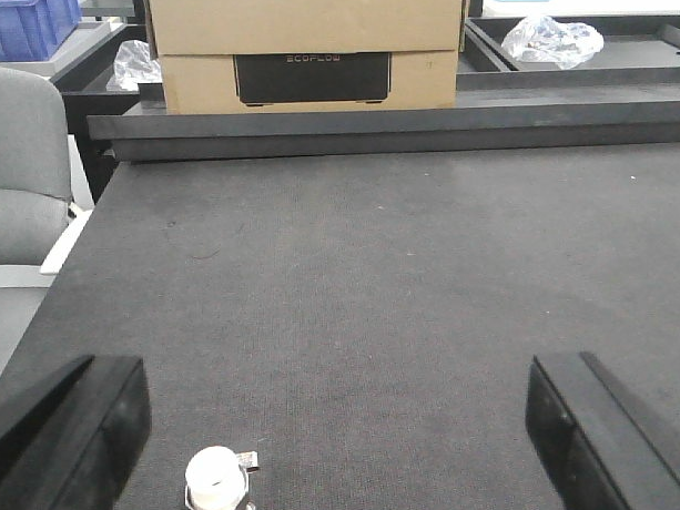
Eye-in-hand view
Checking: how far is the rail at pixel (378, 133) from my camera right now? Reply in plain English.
The depth is 34.9 in.
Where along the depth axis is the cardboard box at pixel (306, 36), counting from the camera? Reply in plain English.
Somewhere near 31.9 in.
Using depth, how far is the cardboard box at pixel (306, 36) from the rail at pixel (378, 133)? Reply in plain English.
About 7.4 in apart.
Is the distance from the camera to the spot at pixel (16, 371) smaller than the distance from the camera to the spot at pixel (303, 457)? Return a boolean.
False
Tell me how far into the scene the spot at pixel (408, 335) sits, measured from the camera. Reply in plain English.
Depth: 22.3 in.
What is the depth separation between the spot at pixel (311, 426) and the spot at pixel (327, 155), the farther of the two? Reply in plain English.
The gap is 16.6 in.
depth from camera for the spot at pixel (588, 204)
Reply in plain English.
The camera is 30.8 in from the spot at pixel (588, 204).
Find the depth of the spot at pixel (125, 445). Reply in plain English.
About 3.8 in.
